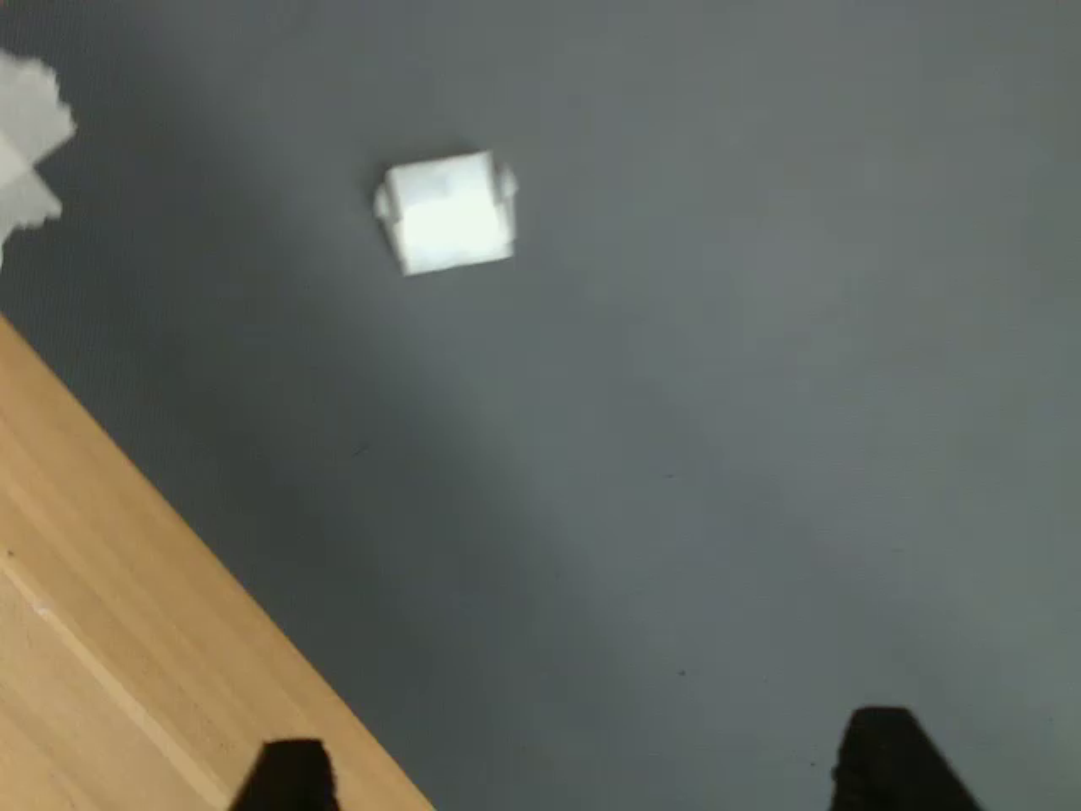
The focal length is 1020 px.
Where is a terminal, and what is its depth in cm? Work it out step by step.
Pixel: (448, 210)
Opposite edges: (380, 224), (514, 200)
Span in pixels = √((514 - 380)² + (224 - 200)²) = 136 px
Real span ≈ 3.4 cm
Distance = focal length × real span / span in pixels = 1020 × 3.4 / 136 = 25.5 cm
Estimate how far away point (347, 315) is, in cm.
26.5
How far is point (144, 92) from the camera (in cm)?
24.9
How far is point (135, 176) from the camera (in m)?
0.25
